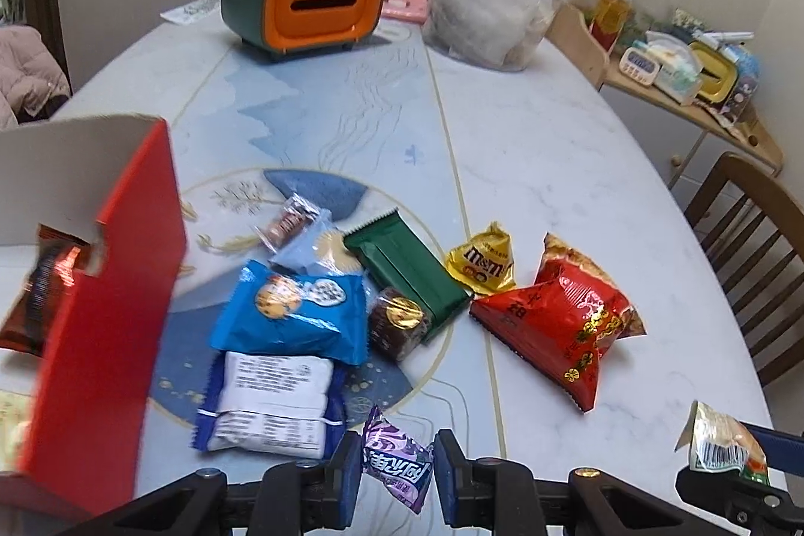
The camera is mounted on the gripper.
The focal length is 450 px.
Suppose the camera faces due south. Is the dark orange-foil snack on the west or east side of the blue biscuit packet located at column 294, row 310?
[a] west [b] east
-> b
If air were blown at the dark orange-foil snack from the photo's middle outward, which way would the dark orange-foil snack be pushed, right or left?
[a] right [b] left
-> b
